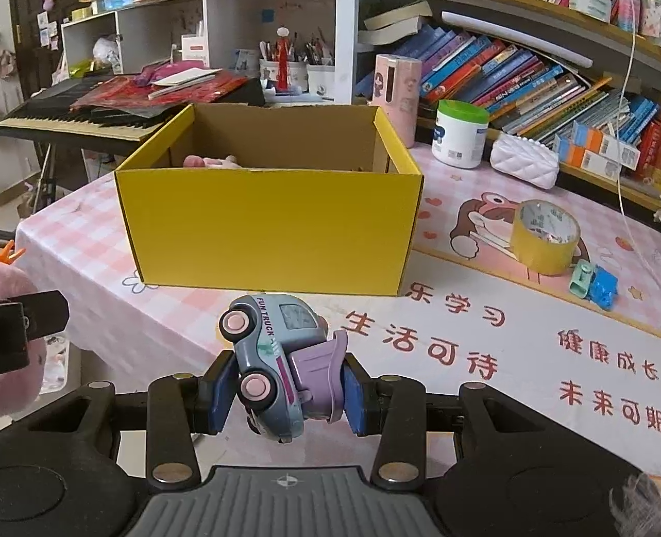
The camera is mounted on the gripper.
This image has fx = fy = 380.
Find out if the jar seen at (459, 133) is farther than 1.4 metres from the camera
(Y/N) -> N
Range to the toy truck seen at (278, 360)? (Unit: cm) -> 13.0 centimetres
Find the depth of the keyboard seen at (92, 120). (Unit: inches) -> 27.9 inches
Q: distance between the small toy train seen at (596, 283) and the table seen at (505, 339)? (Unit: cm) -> 16.3 centimetres
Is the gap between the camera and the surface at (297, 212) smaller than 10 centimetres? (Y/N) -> N
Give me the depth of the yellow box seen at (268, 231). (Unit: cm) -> 30.9 centimetres
